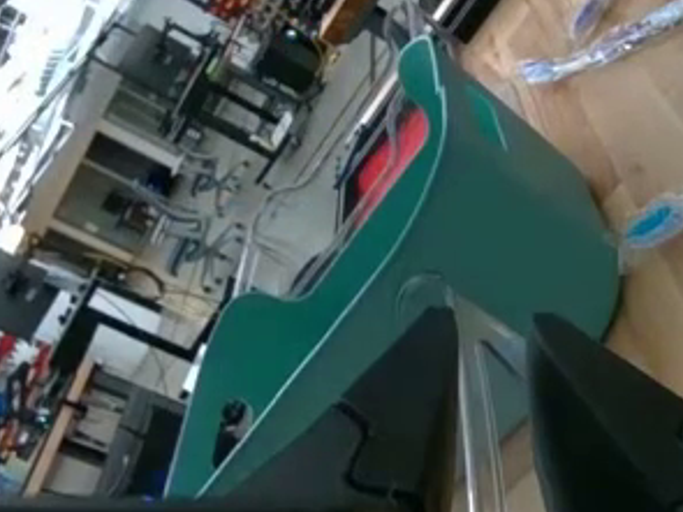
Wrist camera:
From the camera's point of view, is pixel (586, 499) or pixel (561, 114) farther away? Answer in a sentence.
Pixel (561, 114) is more distant.
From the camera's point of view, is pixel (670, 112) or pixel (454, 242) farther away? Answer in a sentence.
Pixel (670, 112) is more distant.
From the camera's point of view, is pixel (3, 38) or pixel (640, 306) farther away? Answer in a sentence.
Pixel (3, 38) is more distant.
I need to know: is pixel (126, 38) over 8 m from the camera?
No
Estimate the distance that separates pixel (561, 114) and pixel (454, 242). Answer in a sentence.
They're about 0.235 m apart.
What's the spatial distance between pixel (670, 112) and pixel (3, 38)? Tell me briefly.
roughly 4.345 m
